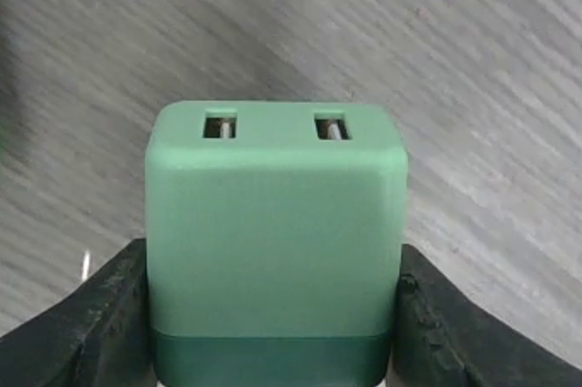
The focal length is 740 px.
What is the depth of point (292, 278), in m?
0.119
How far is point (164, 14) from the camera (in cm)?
15.1
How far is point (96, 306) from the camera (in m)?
0.109
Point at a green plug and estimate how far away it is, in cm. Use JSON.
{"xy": [272, 176], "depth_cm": 11.4}
